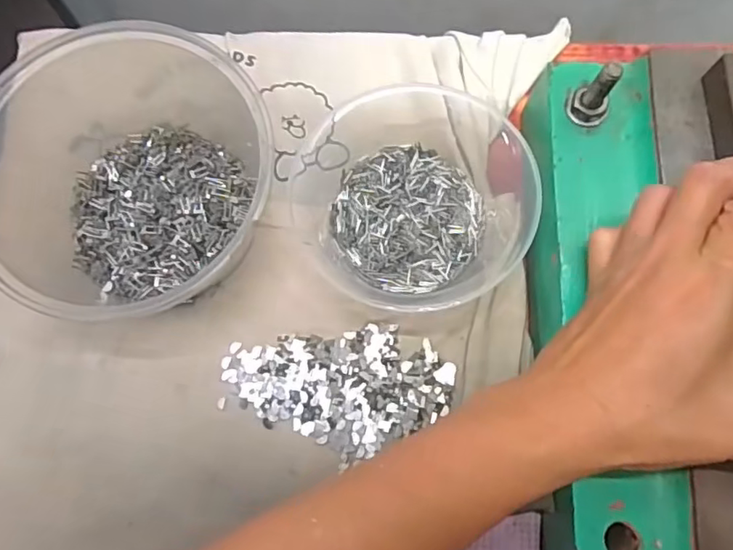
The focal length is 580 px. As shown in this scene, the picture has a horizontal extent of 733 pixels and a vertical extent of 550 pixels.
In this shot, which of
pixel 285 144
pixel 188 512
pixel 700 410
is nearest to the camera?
pixel 700 410

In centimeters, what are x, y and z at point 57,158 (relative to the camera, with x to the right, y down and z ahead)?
(-18.4, -7.0, 34.0)

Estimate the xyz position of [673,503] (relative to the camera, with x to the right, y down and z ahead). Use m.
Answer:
(0.131, 0.098, 0.248)

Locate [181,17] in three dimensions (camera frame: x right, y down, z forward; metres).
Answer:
(-0.175, -0.243, 0.539)

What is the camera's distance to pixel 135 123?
0.36 metres

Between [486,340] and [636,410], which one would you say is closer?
[636,410]

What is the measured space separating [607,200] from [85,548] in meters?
0.31

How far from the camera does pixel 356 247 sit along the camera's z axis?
1.036ft

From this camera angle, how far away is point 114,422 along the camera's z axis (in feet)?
0.97

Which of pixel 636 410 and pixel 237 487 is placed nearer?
pixel 636 410

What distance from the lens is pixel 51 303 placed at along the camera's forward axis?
0.25 m

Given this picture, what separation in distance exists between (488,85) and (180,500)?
286mm

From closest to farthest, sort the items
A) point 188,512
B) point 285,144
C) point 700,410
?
point 700,410, point 188,512, point 285,144

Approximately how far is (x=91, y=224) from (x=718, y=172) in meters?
0.30

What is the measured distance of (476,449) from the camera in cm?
21.4

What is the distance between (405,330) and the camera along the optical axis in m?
0.31

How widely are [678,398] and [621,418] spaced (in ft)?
0.07

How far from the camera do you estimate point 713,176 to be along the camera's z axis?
224 mm

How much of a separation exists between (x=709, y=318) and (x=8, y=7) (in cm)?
50.1

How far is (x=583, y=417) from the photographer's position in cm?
20.6

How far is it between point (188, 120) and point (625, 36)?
45.0cm

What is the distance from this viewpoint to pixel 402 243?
1.033 ft

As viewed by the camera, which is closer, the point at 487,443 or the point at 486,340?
the point at 487,443
